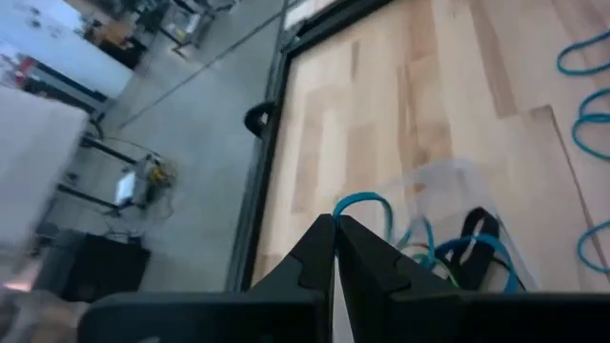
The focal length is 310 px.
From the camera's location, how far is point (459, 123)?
328mm

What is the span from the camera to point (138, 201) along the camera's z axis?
9.348 feet

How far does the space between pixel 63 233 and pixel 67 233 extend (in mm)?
72

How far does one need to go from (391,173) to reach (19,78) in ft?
18.83

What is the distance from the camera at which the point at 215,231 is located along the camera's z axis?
79.03 inches

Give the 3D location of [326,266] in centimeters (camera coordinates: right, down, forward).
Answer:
(0.4, 2.0, 6.8)

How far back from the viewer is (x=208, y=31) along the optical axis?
3.97 meters

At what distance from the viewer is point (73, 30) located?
4.25 m

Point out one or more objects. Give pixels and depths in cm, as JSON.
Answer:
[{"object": "bin", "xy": [448, 191], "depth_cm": 30.5}]

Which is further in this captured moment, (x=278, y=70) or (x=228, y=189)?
(x=228, y=189)

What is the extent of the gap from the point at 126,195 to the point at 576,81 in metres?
3.32

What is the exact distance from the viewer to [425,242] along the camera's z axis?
29.7cm

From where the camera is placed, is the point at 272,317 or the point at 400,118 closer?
the point at 272,317

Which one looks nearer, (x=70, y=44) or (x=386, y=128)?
(x=386, y=128)

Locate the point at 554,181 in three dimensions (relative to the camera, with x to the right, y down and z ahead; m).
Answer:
(0.203, 0.006, 0.252)

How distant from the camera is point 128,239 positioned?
2.66 meters

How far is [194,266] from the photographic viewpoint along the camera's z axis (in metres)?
1.99

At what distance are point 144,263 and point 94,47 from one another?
12.191 ft
